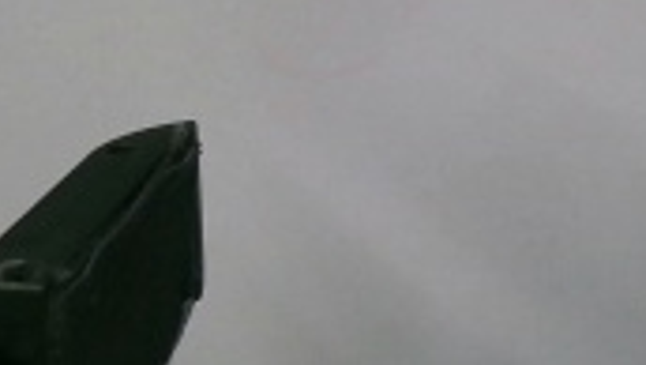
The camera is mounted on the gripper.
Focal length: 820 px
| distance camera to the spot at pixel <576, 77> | 0.177 meters |
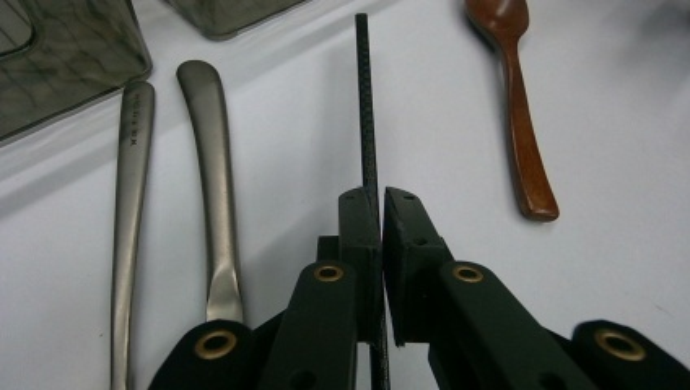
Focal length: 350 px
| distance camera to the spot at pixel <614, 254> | 0.152 meters |
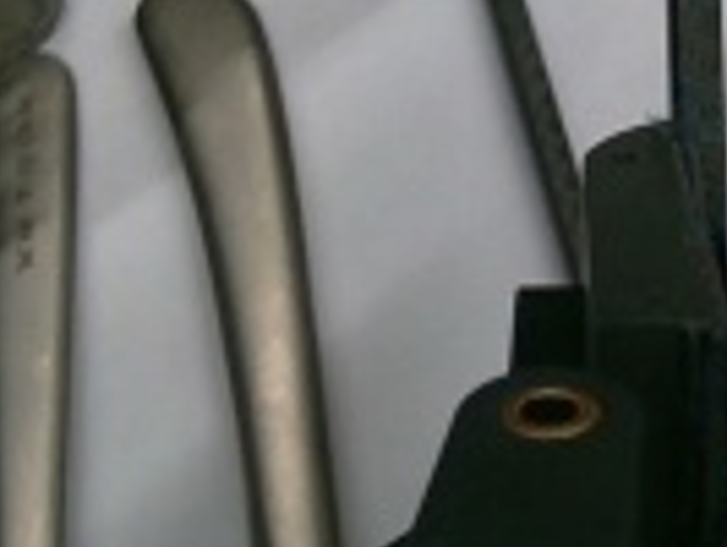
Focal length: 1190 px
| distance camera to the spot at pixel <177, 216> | 0.180 meters |
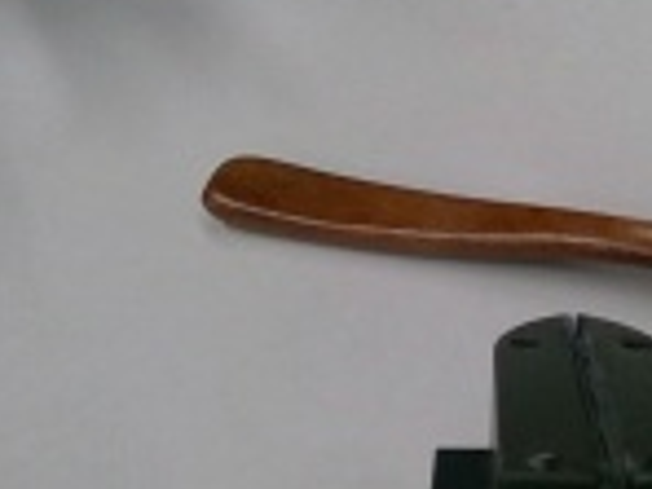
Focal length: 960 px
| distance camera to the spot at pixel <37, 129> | 0.254 meters |
